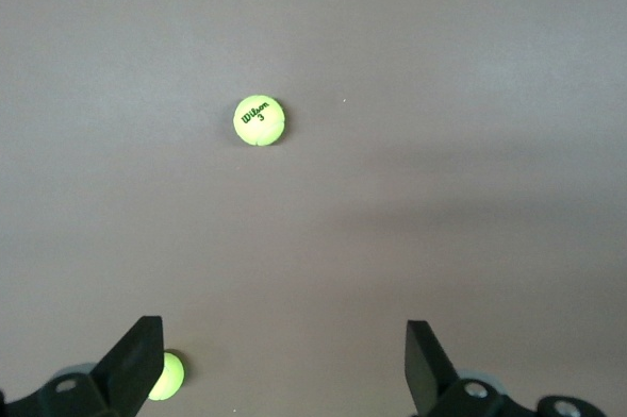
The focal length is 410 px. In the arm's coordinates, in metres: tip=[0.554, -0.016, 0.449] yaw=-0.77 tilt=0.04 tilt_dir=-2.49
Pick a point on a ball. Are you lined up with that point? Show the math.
Ball: pixel (259, 120)
Spot straight below the gripper: (306, 190)
Gap right in the image ~ -0.058 m
Gap up in the image ~ 0.101 m
Image right, in the arm's axes = (cos(yaw), sin(yaw)) = (cos(-0.77), sin(-0.77)) = (0.718, -0.696)
Image up, in the arm's axes = (-sin(yaw), cos(yaw)) = (0.696, 0.718)
Move = gap right * image right + gap up * image up = -0.058 * (0.718, -0.696) + 0.101 * (0.696, 0.718) = (0.029, 0.113) m
Target = tip + move = (0.554, -0.016) + (0.029, 0.113) = (0.583, 0.097) m
Length of the move = sqrt(0.029**2 + 0.113**2) = 0.117 m
Lined up (within 0.02 m)? 0.117 >= 0.02, so no
